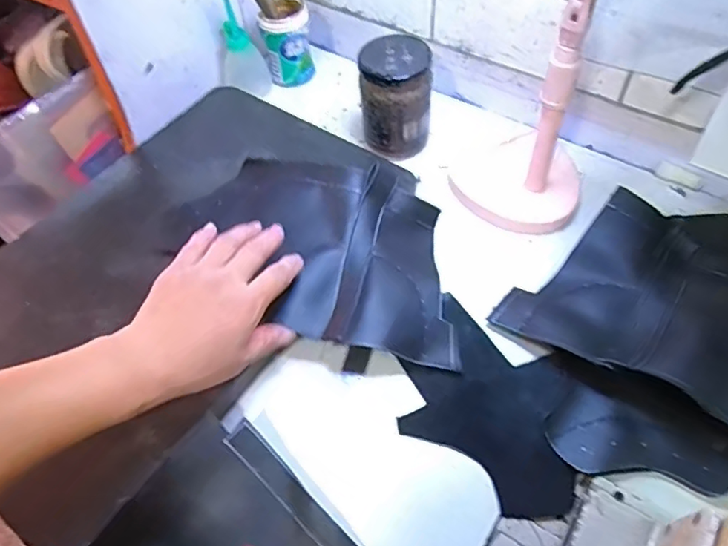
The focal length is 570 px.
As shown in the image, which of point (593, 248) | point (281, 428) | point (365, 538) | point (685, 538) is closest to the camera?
point (685, 538)

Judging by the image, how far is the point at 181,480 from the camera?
1.247 ft

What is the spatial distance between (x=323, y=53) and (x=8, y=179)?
1.162 feet

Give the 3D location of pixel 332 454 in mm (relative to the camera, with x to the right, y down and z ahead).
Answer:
(-23, 129, 405)

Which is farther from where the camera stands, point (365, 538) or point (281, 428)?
point (281, 428)

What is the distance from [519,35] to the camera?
53.9cm

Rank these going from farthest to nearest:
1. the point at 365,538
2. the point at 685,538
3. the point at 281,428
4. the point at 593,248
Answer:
the point at 593,248 → the point at 281,428 → the point at 365,538 → the point at 685,538

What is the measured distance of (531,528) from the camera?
1.208ft

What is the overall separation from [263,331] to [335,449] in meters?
0.098

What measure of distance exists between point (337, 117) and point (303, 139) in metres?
0.071

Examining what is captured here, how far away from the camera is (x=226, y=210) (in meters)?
0.500

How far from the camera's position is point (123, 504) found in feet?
1.197

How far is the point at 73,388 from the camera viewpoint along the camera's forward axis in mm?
308

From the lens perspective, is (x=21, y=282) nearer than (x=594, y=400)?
No

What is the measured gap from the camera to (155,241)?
0.487m

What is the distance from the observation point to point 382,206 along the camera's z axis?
19.11 inches

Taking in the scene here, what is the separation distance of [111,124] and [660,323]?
52.3 centimetres

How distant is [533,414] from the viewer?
0.400m

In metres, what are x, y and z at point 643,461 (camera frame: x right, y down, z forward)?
(0.187, 0.126, 0.381)

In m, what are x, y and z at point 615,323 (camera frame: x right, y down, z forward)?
(0.190, 0.038, 0.429)

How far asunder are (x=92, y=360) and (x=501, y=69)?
464mm

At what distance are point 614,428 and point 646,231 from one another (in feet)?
0.554

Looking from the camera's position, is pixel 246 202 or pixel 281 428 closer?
pixel 281 428
